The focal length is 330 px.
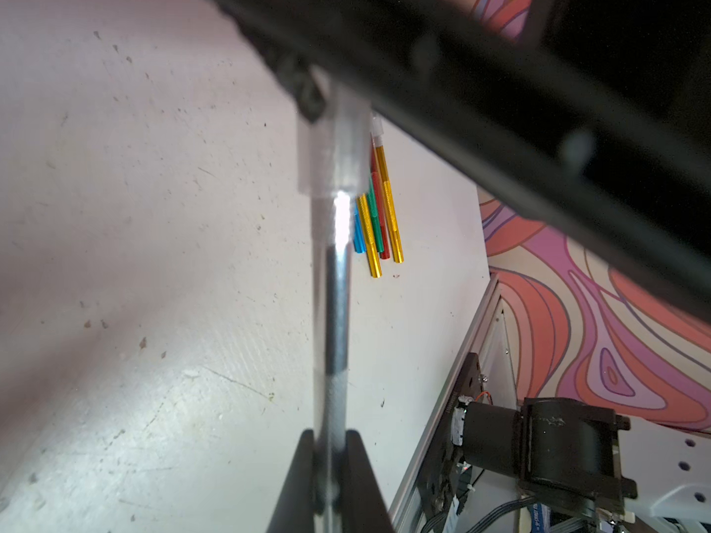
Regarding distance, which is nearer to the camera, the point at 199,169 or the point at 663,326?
the point at 199,169

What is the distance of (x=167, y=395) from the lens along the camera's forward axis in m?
0.128

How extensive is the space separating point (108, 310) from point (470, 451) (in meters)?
0.369

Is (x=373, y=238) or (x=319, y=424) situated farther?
(x=373, y=238)

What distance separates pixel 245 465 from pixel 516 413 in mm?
305

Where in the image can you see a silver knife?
[333,331]

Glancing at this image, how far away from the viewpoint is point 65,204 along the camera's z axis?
0.101 meters

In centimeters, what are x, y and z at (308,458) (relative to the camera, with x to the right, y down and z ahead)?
(-1.2, 4.4, 8.0)

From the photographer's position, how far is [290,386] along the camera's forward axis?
18.5 cm

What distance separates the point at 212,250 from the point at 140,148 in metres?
0.047

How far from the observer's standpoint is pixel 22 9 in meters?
0.093

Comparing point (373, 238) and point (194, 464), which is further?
point (373, 238)

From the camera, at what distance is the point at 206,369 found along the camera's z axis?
14.3cm

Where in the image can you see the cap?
(330, 146)

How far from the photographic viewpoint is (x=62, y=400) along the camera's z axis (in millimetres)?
100

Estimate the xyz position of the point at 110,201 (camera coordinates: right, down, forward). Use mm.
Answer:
(-89, -22, 113)

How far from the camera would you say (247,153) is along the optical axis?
0.542ft

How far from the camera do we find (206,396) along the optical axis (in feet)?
0.468

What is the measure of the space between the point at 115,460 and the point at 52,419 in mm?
26
